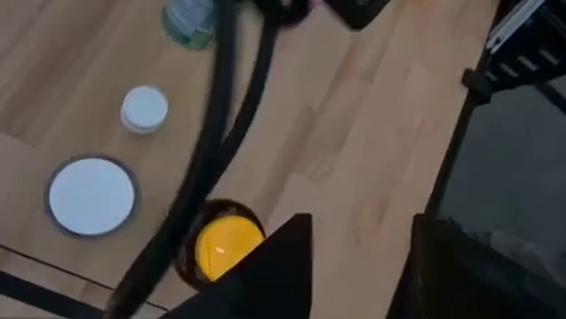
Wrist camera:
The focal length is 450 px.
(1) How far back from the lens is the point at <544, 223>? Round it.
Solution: 190 cm
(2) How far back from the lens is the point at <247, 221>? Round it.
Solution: 32 cm
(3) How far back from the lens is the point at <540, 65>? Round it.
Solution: 79 cm
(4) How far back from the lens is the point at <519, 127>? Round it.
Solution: 190 cm
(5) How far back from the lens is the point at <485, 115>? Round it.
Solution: 183 cm
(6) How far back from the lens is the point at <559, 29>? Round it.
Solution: 72 cm
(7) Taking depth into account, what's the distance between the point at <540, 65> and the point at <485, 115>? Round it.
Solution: 110 cm
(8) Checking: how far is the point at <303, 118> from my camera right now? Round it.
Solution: 54 cm
